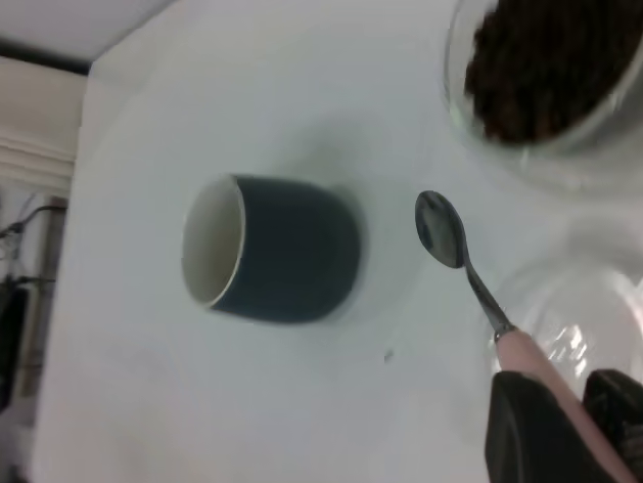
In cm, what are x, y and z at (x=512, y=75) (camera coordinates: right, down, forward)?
(7.1, -6.2, 23.5)

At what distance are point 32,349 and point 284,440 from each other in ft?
3.241

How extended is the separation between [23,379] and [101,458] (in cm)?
65.5

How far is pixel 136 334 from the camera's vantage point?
0.654 m

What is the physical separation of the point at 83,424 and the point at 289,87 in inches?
19.47

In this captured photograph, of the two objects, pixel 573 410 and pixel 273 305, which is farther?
pixel 273 305

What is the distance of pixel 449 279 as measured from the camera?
1.111ft

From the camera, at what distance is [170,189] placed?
0.637 m

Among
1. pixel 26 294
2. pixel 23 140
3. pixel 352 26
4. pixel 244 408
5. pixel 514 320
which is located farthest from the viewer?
pixel 26 294

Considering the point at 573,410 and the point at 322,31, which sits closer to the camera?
the point at 573,410

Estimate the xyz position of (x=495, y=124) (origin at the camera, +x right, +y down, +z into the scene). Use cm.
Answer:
(6.6, -4.4, 23.8)

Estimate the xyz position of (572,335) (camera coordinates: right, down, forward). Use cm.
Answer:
(11.2, 4.2, 28.1)

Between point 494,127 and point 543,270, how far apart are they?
0.091 metres

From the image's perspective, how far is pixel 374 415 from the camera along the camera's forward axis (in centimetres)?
37.0

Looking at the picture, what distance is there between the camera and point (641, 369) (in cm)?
25.7

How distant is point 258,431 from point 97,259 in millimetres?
413

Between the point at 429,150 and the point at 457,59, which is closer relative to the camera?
the point at 457,59

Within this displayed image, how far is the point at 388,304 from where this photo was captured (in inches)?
14.63

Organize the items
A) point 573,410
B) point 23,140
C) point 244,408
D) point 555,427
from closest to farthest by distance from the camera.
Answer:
1. point 555,427
2. point 573,410
3. point 244,408
4. point 23,140

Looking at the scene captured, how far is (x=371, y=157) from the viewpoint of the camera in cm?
40.0

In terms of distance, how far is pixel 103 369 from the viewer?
71.4cm

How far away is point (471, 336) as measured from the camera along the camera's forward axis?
1.059 ft

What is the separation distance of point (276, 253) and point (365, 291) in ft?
0.227
